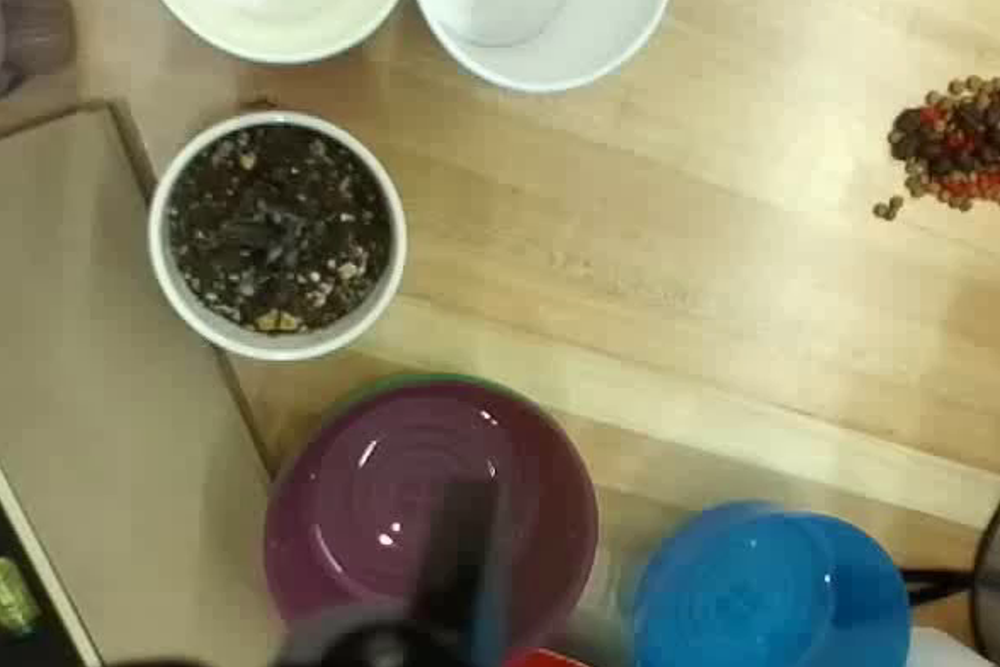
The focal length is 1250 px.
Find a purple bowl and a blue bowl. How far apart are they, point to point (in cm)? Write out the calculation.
Purple bowl: pixel (436, 433), depth: about 48.1 cm
Blue bowl: pixel (767, 589), depth: about 55.1 cm
Gap in the image plane: about 15.4 cm
Depth gap = 55.1 - 48.1 = 7.0 cm
Straight-line distance = sqrt(gap in the image plane^2 + depth gap^2) = sqrt(15.4^2 + 7.0^2) = 16.9 cm
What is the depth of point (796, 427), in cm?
53.4
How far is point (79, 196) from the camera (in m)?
0.425
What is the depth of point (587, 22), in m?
0.432
